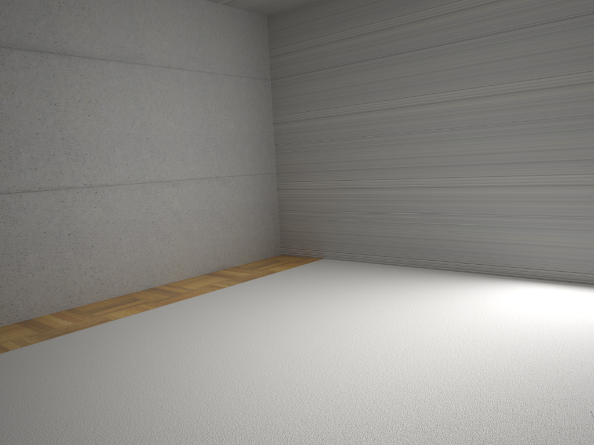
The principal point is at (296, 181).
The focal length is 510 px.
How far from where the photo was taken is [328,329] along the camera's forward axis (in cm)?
365

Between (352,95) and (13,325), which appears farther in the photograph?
(352,95)

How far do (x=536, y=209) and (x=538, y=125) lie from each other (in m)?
0.77

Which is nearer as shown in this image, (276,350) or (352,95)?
(276,350)

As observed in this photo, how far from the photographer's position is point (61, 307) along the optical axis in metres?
4.60

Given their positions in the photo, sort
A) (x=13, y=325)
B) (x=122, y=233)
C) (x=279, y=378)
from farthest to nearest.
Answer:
(x=122, y=233) > (x=13, y=325) > (x=279, y=378)

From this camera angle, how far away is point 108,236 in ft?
16.3

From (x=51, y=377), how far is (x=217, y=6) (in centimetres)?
444

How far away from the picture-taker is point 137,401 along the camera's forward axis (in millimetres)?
2694

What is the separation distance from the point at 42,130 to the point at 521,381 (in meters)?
4.14

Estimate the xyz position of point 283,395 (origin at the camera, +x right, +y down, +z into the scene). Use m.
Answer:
(-0.07, 1.11, 2.66)

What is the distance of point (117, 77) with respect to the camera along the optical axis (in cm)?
506

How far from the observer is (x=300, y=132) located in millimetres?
6454

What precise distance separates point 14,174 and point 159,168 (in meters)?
1.44

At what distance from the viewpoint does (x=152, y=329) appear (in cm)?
389

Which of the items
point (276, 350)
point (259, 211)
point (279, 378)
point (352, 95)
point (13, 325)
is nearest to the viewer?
point (279, 378)

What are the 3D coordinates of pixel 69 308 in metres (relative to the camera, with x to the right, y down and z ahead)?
(-2.06, 1.15, 4.65)

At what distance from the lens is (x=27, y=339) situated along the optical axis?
12.6 ft

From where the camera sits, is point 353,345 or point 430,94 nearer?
point 353,345

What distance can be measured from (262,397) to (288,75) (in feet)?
15.1

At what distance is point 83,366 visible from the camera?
3229 millimetres

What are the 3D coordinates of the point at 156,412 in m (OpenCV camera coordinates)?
(-0.70, 1.15, 2.55)

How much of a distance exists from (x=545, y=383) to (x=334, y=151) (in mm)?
3866
